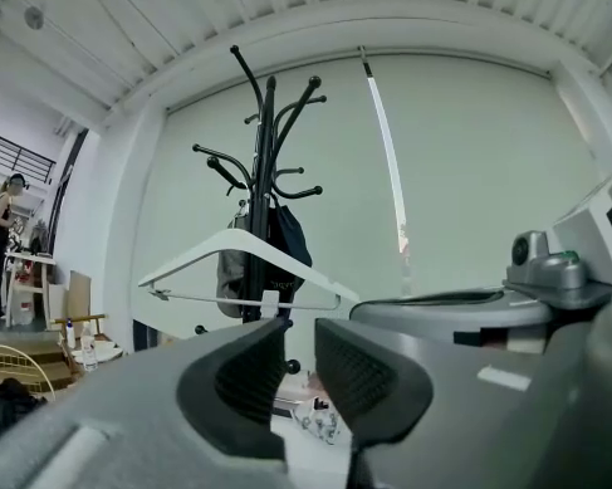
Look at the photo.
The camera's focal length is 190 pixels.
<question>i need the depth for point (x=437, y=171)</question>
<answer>The camera is 73.2 centimeters from point (x=437, y=171).</answer>
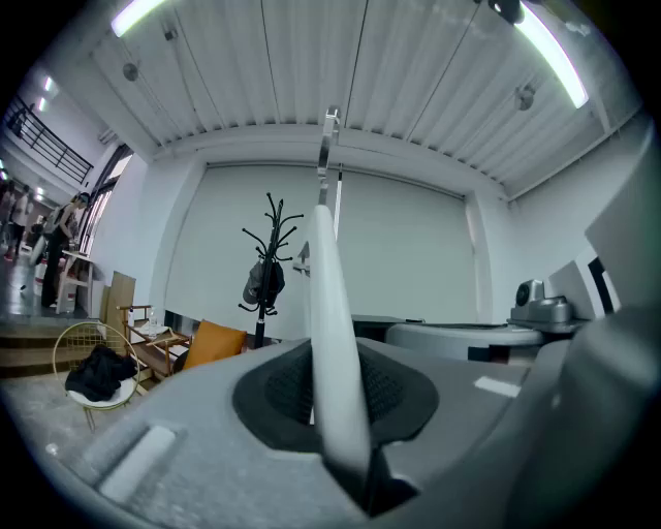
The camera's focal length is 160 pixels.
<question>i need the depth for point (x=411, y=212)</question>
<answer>The camera is 158.9 centimeters from point (x=411, y=212).</answer>
